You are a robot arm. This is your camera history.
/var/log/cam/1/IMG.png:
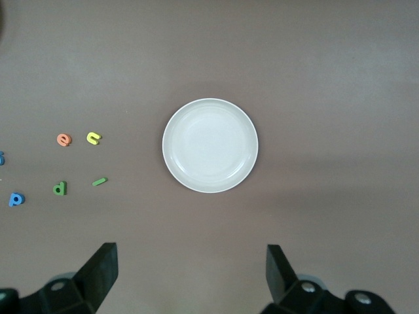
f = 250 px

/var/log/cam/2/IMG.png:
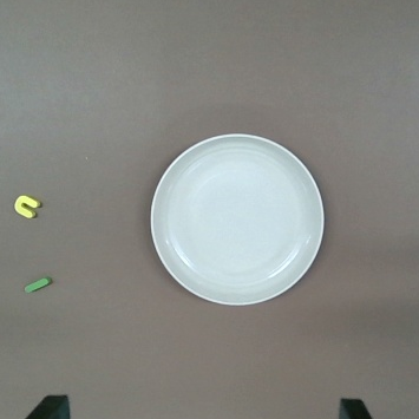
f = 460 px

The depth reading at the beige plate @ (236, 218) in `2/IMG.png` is 54.4 cm.
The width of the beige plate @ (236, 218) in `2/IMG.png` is 19.9 cm.
